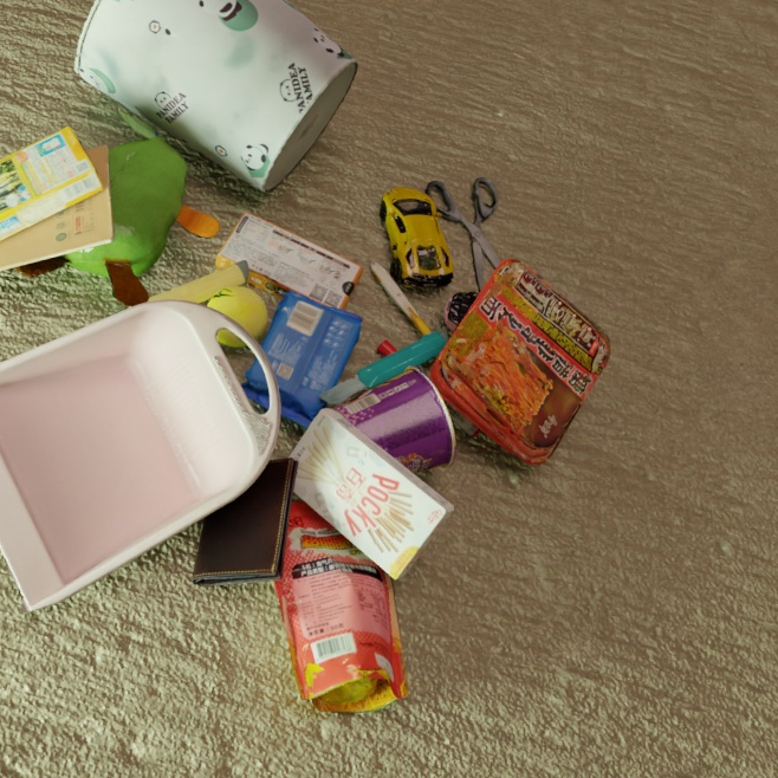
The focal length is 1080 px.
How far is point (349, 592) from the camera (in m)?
0.98
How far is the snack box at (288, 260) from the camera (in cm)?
122.8
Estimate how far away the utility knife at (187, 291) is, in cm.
115.6
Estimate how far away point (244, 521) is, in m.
1.02
